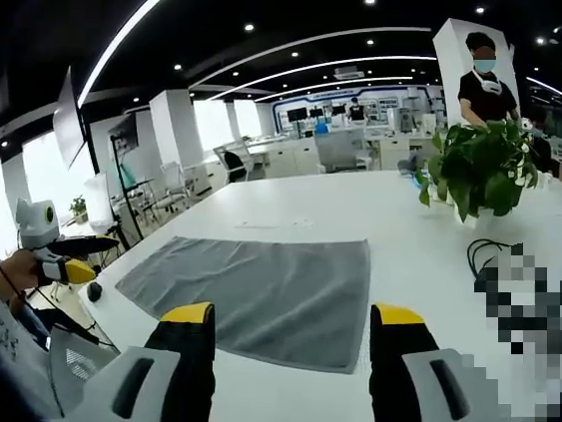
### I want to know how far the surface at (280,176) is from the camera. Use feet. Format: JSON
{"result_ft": 10.4}

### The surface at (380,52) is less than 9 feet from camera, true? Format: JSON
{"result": false}

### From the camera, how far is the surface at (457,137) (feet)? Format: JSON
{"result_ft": 1.2}

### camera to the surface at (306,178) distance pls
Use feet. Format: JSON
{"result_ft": 3.8}

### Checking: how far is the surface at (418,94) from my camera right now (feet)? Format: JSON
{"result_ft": 15.8}

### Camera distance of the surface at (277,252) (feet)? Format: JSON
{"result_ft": 1.8}

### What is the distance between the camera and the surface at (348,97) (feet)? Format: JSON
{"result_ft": 18.0}

